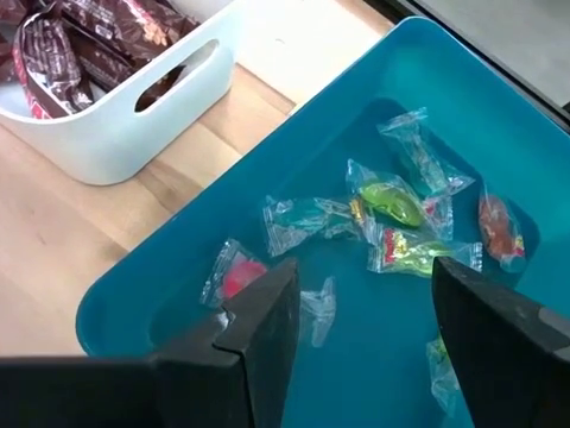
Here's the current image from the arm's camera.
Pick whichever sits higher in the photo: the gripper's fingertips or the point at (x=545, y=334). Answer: In the photo, the gripper's fingertips appear higher than the point at (x=545, y=334).
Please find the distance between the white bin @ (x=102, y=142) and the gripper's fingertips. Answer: It's 148 mm.
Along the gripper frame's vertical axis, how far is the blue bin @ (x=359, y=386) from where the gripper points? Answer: Move the gripper 114 mm down.
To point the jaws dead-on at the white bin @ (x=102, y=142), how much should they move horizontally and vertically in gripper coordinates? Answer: Move 121 mm left and 24 mm up.
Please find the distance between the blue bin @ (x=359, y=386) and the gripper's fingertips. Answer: It's 136 mm.
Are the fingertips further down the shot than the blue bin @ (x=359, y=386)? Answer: No.
